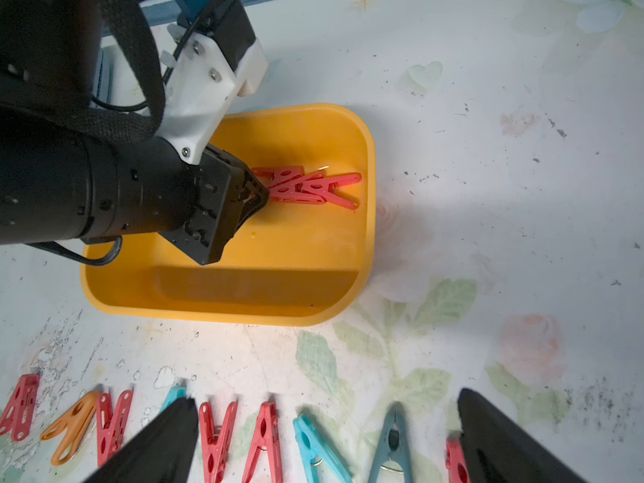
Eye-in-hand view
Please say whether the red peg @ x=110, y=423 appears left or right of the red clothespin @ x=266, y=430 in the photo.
left
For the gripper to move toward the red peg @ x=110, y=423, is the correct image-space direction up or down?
down
